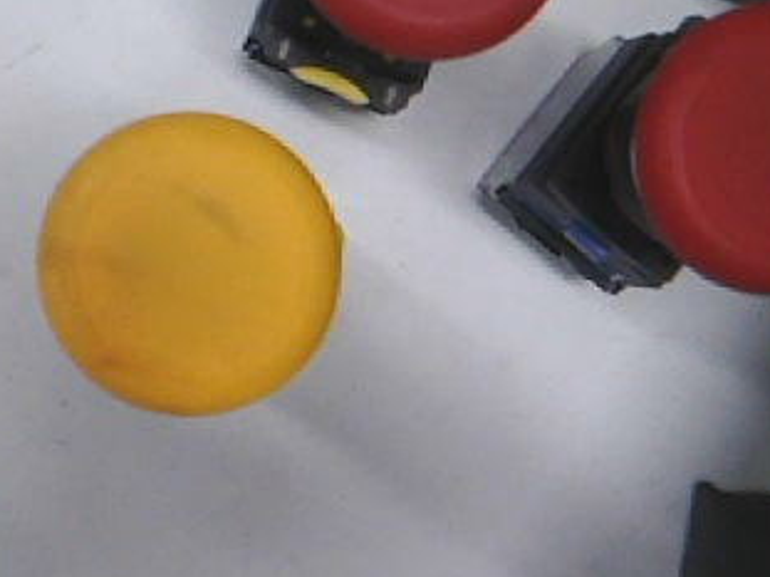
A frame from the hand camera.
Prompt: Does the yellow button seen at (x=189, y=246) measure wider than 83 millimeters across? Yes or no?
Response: No.

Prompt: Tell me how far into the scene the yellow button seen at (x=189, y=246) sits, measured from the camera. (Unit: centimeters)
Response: 15.1

